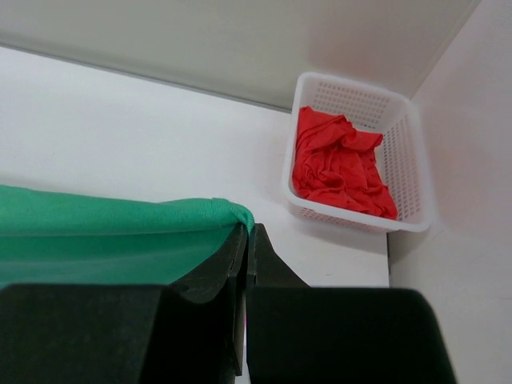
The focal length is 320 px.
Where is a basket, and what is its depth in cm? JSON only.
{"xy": [376, 110], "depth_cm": 72.4}
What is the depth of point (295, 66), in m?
0.70
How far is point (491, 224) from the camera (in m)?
0.41
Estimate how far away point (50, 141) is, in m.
0.61
